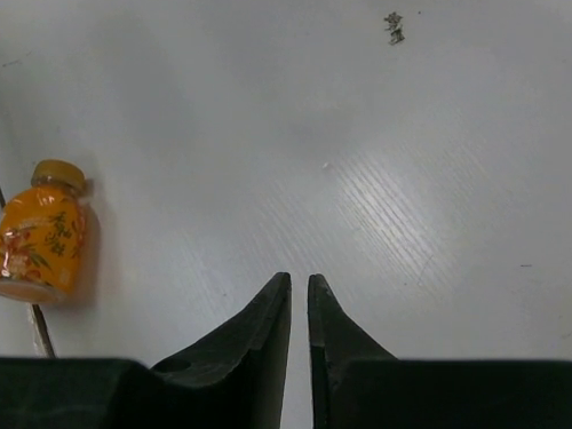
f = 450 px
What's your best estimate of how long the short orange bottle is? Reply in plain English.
The true length of the short orange bottle, not its pixel size, is 12.0 centimeters.
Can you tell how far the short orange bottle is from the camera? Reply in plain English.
The short orange bottle sits 33.7 centimeters from the camera.
